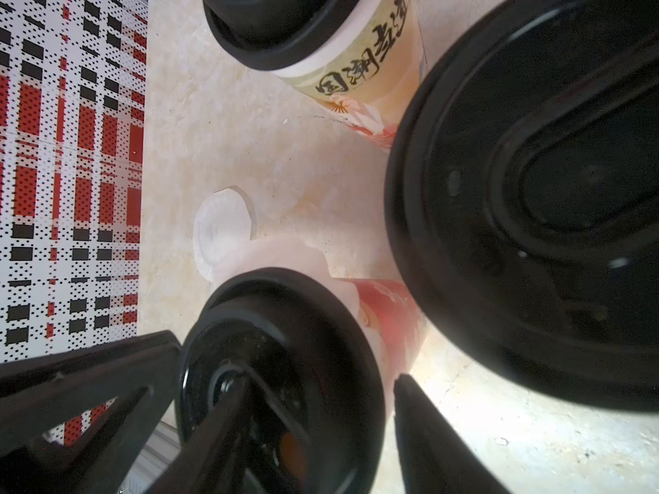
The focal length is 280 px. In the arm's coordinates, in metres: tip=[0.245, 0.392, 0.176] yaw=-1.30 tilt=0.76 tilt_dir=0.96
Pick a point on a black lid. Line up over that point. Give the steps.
Black lid: pixel (270, 33)
Where the gripper would land: (323, 400)
Offset right in the picture ≈ -0.018 m
Offset up in the picture ≈ 0.126 m
Picture right, in the arm's axes = (cos(yaw), sin(yaw)) = (cos(-1.30), sin(-1.30)) = (0.267, -0.964)
Picture up, in the arm's axes = (-sin(yaw), cos(yaw)) = (0.964, 0.267)
Move = offset right × picture right + offset up × picture up = -0.018 × (0.267, -0.964) + 0.126 × (0.964, 0.267) = (0.117, 0.051) m
Goal = tip + move = (0.245, 0.392) + (0.117, 0.051) = (0.362, 0.443) m
Distance to move = √(0.117² + 0.051²) = 0.128 m
Already lined up (within 0.02 m)? 0.128 ≥ 0.02, so no
